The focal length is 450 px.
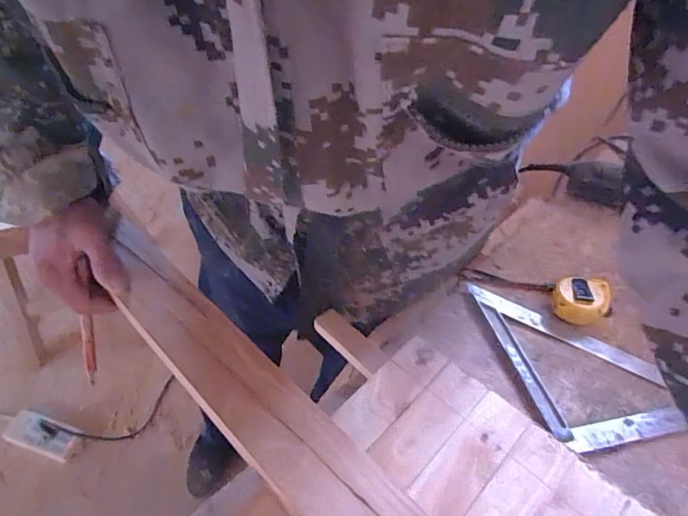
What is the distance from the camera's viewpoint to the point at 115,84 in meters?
0.209

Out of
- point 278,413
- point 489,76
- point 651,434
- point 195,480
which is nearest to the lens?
point 489,76

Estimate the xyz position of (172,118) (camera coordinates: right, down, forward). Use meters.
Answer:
(-0.089, -0.072, 0.226)

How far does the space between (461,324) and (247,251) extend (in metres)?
0.272

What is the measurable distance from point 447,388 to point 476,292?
0.203 metres

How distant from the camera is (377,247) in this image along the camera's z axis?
17.19 inches

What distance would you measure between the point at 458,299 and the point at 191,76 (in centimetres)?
43.9

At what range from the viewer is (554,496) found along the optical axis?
0.340 metres

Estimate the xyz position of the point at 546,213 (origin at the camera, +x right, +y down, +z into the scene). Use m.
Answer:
(0.302, -0.067, 0.690)

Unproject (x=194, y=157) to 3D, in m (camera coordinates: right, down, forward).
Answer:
(-0.084, -0.056, 0.245)

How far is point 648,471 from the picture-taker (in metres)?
0.437

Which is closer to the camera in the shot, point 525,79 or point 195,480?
point 525,79

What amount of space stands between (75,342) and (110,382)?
0.739ft

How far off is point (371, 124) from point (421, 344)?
0.257 m

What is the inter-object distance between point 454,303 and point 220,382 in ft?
1.065

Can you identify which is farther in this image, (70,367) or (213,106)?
(70,367)

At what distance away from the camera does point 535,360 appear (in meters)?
0.508

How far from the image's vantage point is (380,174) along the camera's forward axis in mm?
277

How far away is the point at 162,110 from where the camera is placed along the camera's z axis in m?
0.221

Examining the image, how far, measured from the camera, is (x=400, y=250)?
1.584 feet

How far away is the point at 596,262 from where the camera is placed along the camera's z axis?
0.612 m

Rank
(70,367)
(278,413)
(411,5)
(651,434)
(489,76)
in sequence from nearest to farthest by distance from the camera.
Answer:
(411,5) < (489,76) < (278,413) < (651,434) < (70,367)

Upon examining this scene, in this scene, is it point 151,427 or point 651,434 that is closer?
point 651,434
